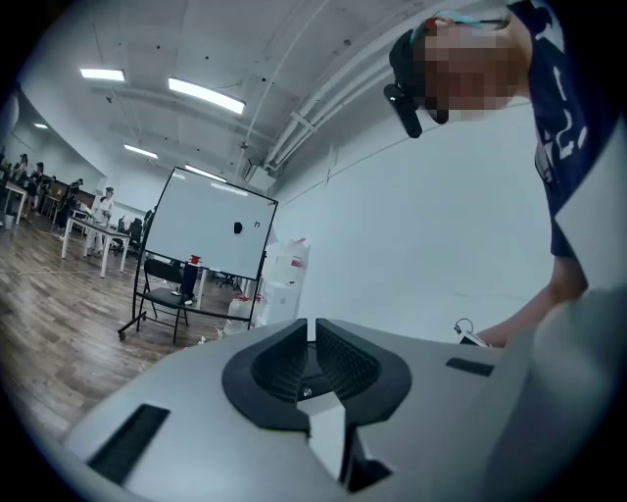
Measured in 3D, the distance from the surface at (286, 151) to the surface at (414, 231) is 2.22 metres.
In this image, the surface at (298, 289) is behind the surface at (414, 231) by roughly 0.74 metres.
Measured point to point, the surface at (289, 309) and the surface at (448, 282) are 1.33 metres apart.
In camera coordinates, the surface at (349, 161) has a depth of 1.44 metres.
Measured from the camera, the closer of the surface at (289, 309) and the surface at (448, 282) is the surface at (448, 282).
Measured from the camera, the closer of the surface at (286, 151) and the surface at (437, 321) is the surface at (437, 321).
